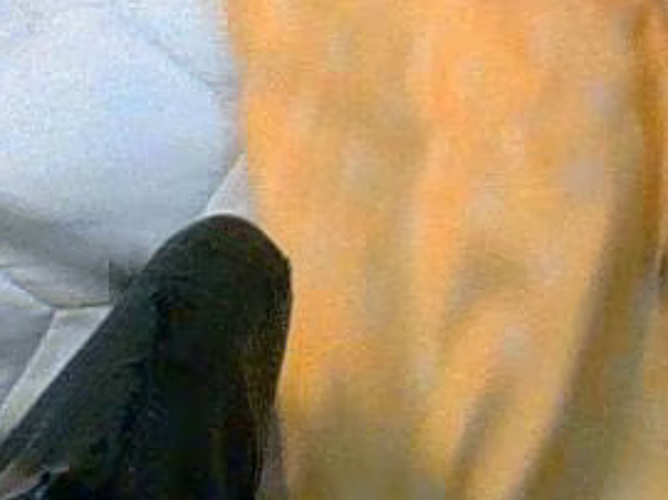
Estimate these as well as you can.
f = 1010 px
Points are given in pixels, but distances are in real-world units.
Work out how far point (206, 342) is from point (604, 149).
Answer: Just about 22.4 cm.
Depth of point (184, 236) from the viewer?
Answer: Point (184, 236) sits about 9.9 cm away.
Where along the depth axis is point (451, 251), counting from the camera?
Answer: 29.6 cm or so.
